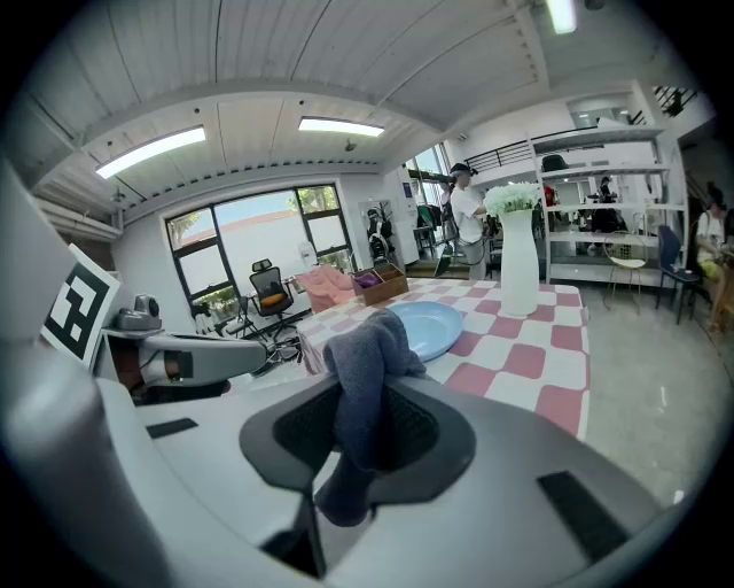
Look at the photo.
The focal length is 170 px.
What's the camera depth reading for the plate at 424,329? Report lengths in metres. 0.41 m
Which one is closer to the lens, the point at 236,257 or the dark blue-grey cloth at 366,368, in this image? the dark blue-grey cloth at 366,368
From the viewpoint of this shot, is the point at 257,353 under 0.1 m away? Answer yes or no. no
